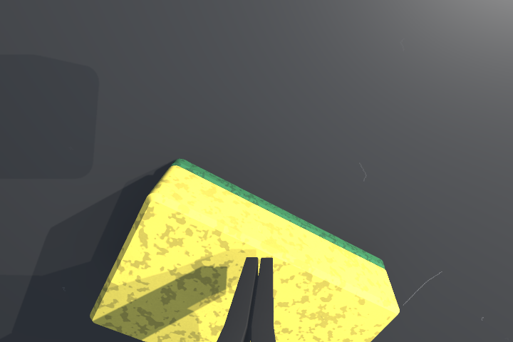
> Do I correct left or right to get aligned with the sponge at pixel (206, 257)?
Left
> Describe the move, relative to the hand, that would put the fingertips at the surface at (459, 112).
Right: 7.9 cm, up: 4.7 cm, forward: 4.1 cm
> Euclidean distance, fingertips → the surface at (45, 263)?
12.3 cm
